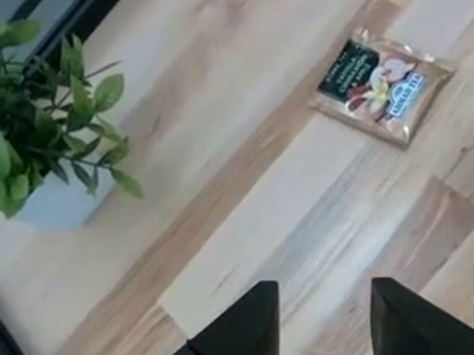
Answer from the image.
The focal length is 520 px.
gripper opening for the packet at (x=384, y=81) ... 7.3 cm.
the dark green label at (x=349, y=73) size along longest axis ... 4.1 cm.
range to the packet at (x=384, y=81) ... 33.9 cm.
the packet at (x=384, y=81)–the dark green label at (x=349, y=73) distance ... 2.6 cm.
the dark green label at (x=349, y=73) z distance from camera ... 35.0 cm.
